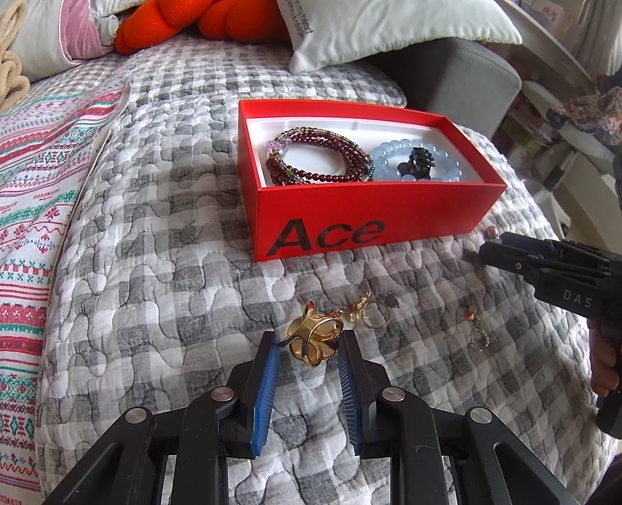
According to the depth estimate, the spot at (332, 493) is 10 cm from the camera.
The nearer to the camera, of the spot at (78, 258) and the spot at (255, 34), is the spot at (78, 258).
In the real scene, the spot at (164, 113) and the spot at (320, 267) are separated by 24 cm, point to point.
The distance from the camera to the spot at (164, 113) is 25 cm.
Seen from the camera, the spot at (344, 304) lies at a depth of 16 cm.
